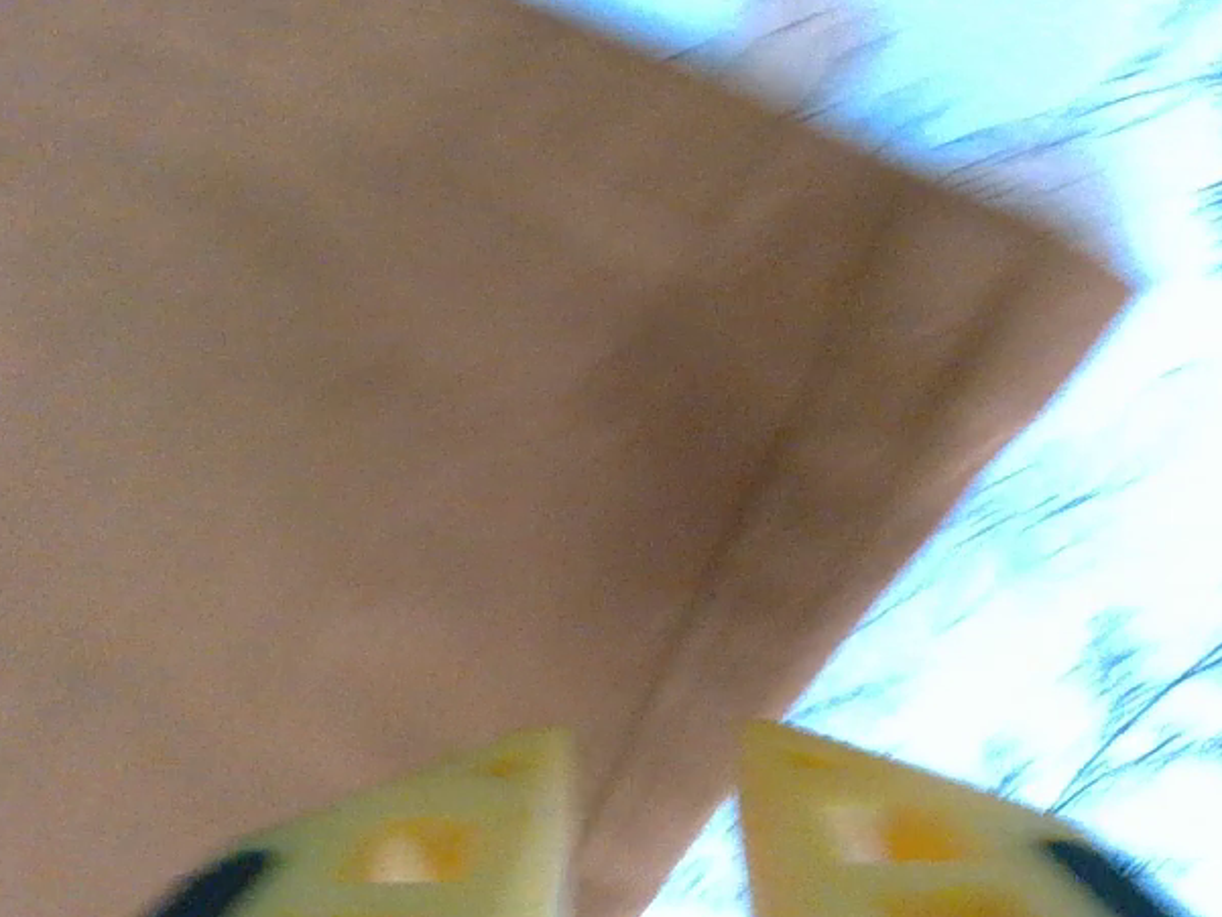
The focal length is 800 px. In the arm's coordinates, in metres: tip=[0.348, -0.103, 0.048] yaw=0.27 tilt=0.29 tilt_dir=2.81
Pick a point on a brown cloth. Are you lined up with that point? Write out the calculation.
Brown cloth: pixel (466, 379)
Where the gripper would land: (706, 613)
Gap right in the image ≈ -0.038 m
Gap up in the image ≈ 0.038 m
Image right, in the arm's axes = (cos(yaw), sin(yaw)) = (cos(0.27), sin(0.27)) = (0.964, 0.267)
Image up, in the arm's axes = (-sin(yaw), cos(yaw)) = (-0.267, 0.964)
Move = gap right × image right + gap up × image up = -0.038 × (0.964, 0.267) + 0.038 × (-0.267, 0.964) = (-0.047, 0.026) m
Goal = tip + move = (0.348, -0.103) + (-0.047, 0.026) = (0.301, -0.077) m
Length of the move = √((-0.047)² + 0.026²) = 0.054 m
Lined up (within 0.02 m)? 0.054 ≥ 0.02, so no
